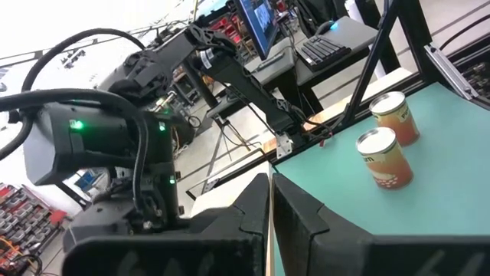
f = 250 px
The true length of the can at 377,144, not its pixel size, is 11.6 cm.
